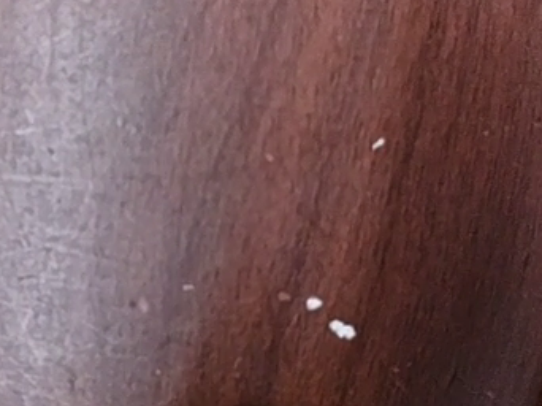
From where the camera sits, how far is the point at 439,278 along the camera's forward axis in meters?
0.09

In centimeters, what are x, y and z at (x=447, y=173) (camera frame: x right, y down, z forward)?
(3.0, -0.5, 8.7)

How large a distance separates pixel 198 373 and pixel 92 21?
0.06m

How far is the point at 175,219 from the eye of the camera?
86mm

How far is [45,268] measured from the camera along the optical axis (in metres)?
0.09

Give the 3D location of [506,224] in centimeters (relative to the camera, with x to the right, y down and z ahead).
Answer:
(4.2, 0.3, 8.9)

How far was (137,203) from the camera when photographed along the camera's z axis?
85 millimetres

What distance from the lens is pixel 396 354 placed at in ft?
0.30

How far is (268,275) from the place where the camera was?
0.289 feet

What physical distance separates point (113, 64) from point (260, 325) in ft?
0.16

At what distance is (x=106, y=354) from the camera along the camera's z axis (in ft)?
0.29

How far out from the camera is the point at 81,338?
88 millimetres

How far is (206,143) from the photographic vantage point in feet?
0.28

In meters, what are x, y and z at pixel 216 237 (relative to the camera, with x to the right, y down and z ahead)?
(-0.009, 0.006, 0.087)

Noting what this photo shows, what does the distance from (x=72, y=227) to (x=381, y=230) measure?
51 mm

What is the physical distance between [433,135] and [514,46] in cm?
2.2

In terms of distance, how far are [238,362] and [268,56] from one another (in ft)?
0.17

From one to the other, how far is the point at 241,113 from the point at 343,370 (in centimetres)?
4.7
